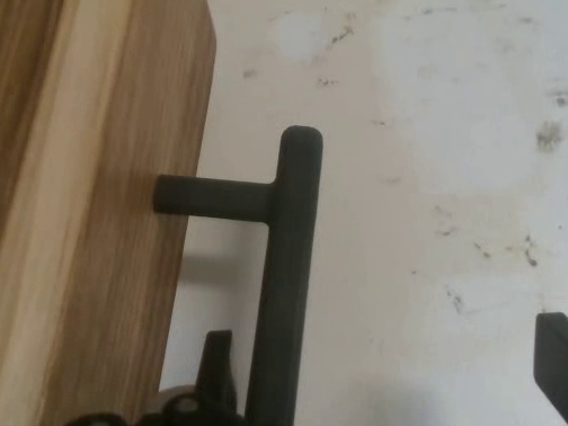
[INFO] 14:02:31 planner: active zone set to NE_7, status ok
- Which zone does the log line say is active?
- The active zone is NE_7.
- Depth reading at the spot at <384, 30>, in cm? A rough figure will do.
- 33 centimetres
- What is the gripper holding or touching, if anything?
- It looks like nothing is clearly gripped.
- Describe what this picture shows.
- A close-up of a dark bar handle attached to a wooden piece, in front of a pale, scuffed surface, with dark gripper parts at the edges.
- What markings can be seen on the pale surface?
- It has scattered dark smudges and scuff marks.
